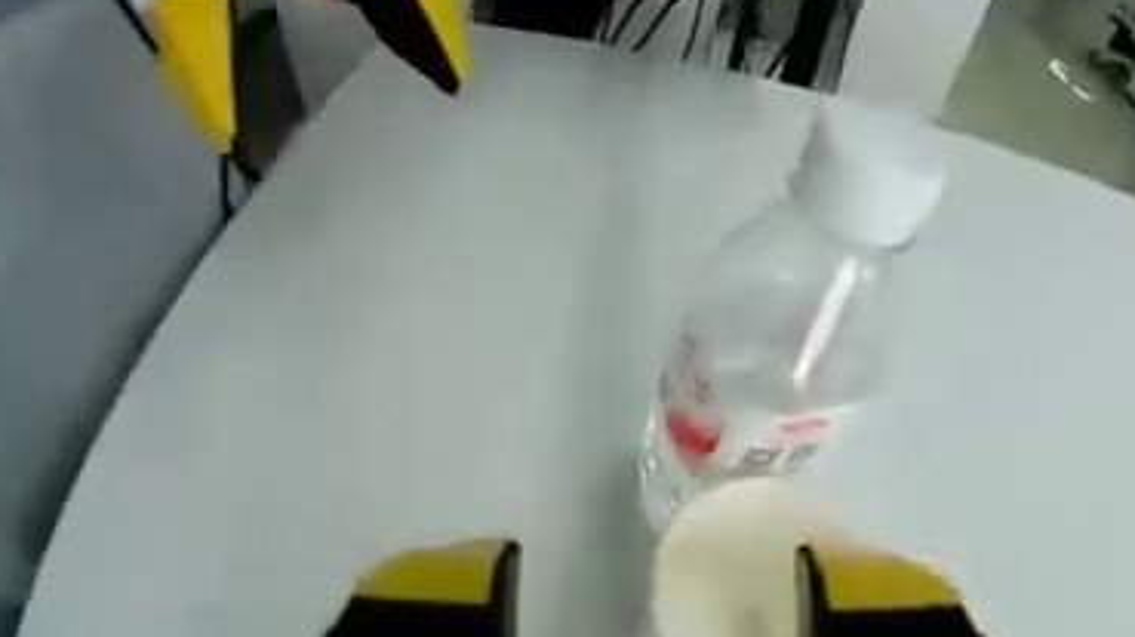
Prompt: What would you say the width of the bottle is? A rough figure will do. Tell me briefly.
Response: Just about 0.05 m.

